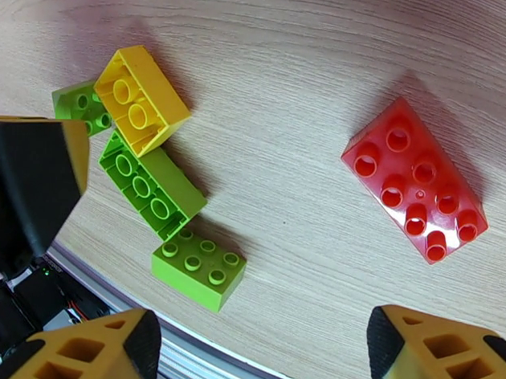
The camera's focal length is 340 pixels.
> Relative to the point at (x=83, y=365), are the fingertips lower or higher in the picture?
In the picture, the fingertips appear higher than the point at (x=83, y=365).
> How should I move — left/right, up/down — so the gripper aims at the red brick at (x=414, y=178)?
Move 5.3 cm to the right and 2.7 cm up to align with the red brick at (x=414, y=178).
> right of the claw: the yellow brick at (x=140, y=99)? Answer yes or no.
no
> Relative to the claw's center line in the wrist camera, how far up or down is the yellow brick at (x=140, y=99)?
Jog 3.8 cm up.
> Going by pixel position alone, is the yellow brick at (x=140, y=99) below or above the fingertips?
In the photo, the yellow brick at (x=140, y=99) is above the fingertips.
